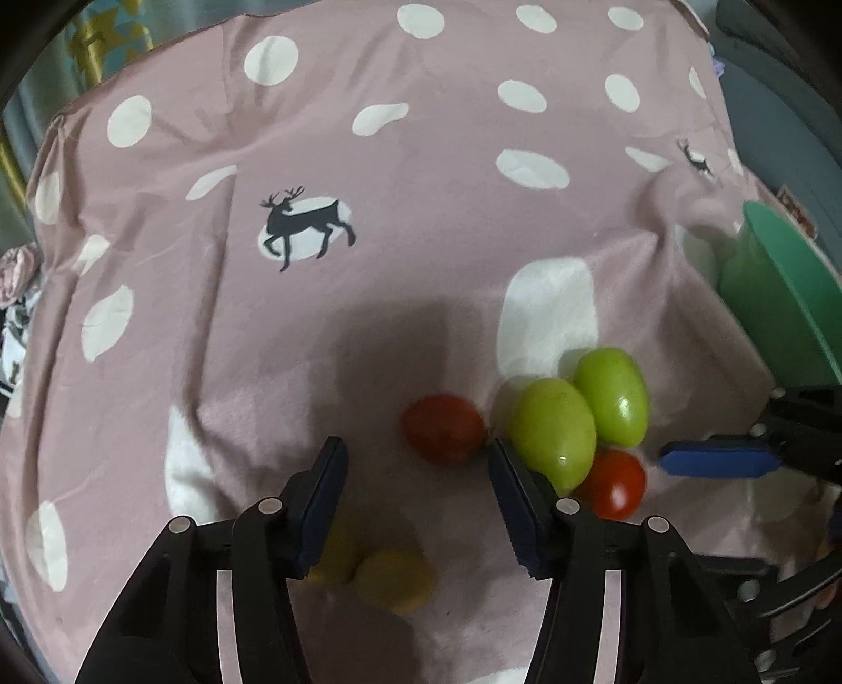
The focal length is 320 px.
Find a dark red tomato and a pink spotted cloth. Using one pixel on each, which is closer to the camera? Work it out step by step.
Dark red tomato: at (442, 428), depth ≈ 11.4 cm
Pink spotted cloth: at (504, 167), depth ≈ 23.6 cm
Compare the depths: 11.4 < 23.6
Closer to the camera: dark red tomato
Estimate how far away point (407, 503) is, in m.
0.120
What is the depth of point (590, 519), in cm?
6.7
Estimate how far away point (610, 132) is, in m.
0.299
